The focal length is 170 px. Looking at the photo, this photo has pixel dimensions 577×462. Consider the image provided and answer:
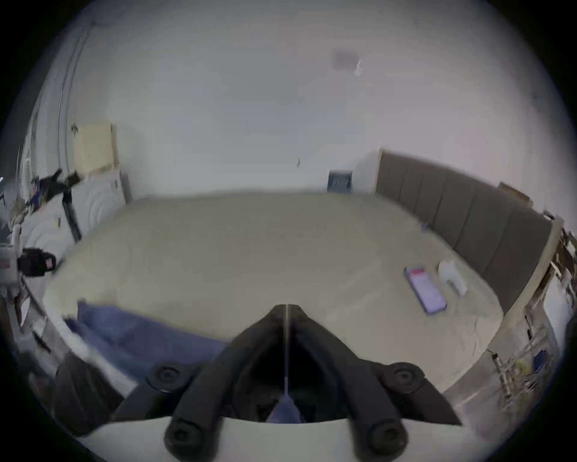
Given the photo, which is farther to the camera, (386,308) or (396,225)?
(396,225)

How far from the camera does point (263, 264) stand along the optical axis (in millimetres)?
479

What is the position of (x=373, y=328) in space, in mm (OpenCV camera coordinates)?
(178, 203, 291)

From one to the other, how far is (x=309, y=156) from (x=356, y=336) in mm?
1108

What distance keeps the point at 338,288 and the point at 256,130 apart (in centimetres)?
109.4

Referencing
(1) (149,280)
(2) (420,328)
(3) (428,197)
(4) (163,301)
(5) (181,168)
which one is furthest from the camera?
(5) (181,168)

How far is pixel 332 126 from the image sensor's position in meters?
1.006

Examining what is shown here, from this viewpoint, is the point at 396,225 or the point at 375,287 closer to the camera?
the point at 375,287

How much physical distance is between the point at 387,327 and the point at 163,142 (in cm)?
168.1

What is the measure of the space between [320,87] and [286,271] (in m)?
1.171

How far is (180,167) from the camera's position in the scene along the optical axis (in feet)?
3.658

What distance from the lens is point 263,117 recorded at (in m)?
0.980

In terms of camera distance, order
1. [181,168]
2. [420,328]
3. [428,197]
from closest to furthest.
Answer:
[420,328] → [428,197] → [181,168]

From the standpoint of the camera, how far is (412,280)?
1.261 ft

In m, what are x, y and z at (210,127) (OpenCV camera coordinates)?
(-0.559, -0.745, 0.990)

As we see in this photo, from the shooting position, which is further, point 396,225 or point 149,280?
point 396,225

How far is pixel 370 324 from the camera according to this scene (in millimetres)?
301

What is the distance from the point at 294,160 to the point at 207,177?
662mm

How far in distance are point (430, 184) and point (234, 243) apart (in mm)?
855

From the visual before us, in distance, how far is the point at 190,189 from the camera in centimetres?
120.1

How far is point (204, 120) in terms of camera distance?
96.0 centimetres

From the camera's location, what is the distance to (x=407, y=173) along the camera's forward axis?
74.3 centimetres

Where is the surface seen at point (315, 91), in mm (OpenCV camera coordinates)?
(180, -935, 887)
